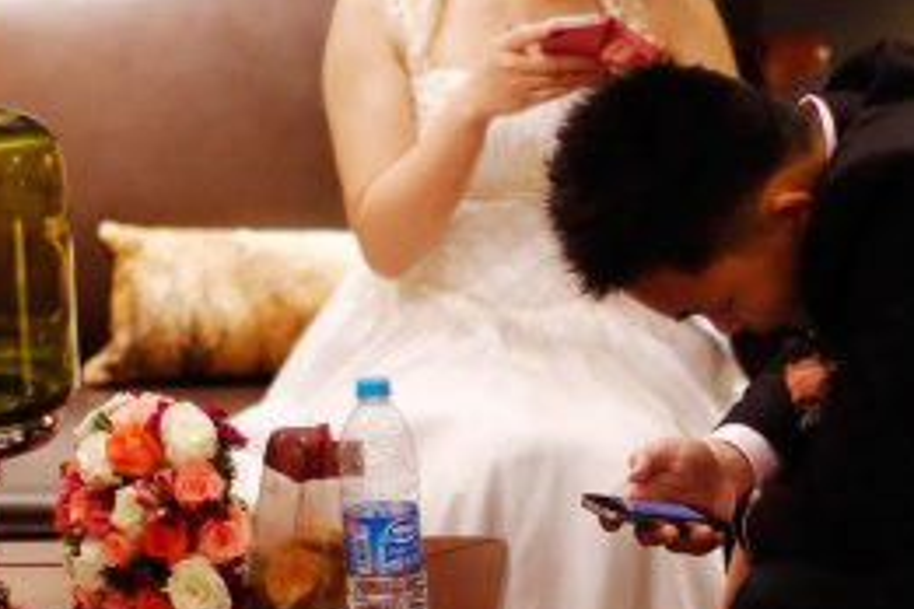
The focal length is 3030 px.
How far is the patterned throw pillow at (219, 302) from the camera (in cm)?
359.0
